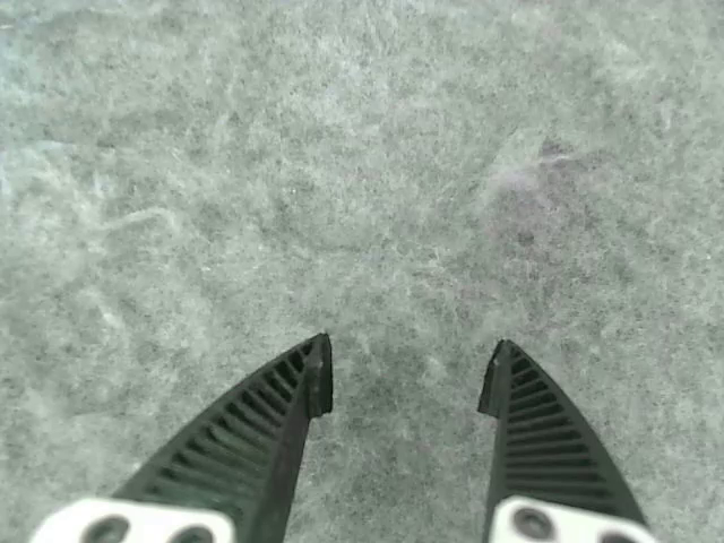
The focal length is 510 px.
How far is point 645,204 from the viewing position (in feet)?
0.51

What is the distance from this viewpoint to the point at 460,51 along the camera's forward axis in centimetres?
15.5

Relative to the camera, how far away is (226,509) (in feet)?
0.25

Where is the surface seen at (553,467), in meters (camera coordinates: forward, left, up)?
(0.090, -0.035, -0.035)

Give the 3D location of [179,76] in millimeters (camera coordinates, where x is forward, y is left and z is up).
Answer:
(144, 49, 53)

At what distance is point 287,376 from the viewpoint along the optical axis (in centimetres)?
11.3

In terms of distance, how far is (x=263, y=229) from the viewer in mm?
141

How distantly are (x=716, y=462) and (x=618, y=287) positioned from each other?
0.06 meters

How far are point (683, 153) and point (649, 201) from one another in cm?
2.0

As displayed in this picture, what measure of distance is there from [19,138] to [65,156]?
13mm

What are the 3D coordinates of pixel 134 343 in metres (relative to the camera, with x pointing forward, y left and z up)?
(0.133, 0.057, -0.020)

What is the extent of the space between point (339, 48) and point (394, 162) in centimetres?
3.7

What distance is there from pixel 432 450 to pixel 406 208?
0.218 ft

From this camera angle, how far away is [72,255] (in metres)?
0.13

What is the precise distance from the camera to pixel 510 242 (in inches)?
5.84

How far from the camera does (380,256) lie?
143mm

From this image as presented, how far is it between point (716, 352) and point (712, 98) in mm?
79

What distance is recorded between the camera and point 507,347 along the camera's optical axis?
0.12 metres
